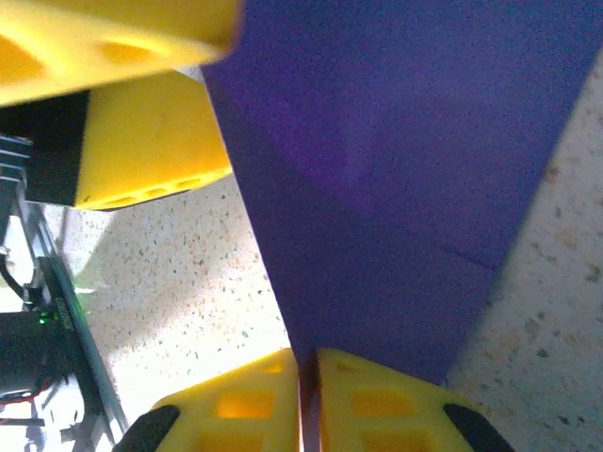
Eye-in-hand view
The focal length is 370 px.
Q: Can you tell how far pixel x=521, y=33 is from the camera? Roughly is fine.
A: Approximately 4 inches
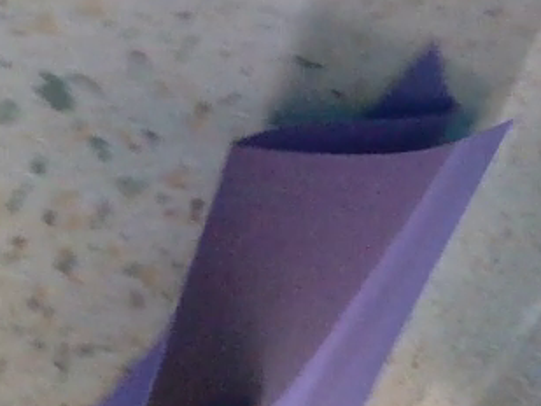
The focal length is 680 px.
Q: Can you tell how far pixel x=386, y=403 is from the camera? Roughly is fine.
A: Approximately 7 inches
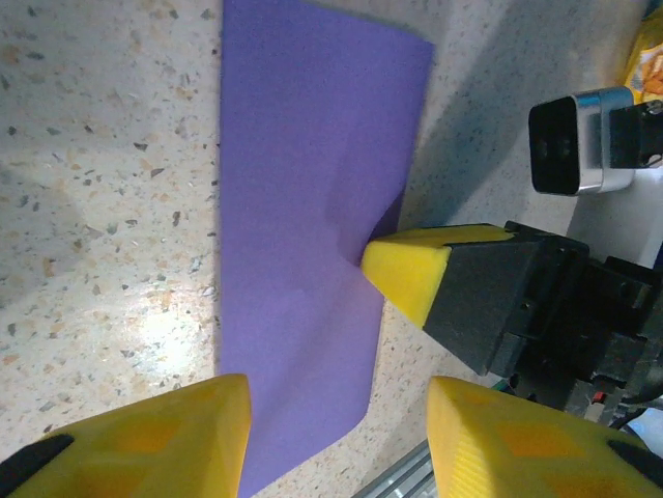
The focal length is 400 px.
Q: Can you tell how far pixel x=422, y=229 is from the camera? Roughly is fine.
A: Approximately 8 inches
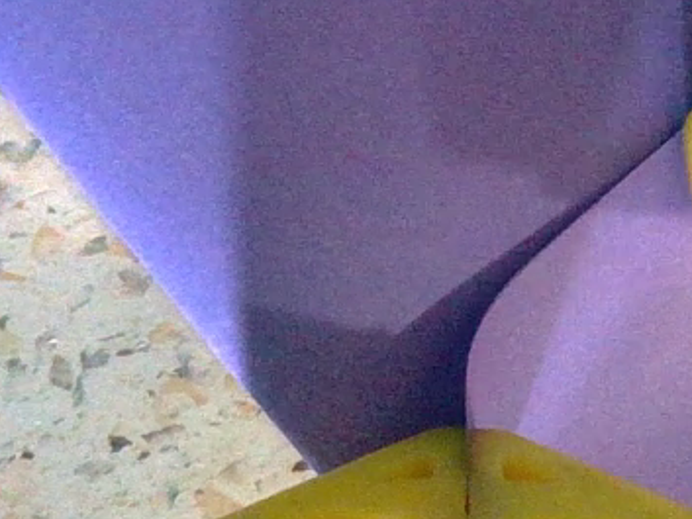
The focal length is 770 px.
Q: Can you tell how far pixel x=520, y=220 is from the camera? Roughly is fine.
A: Approximately 4 inches
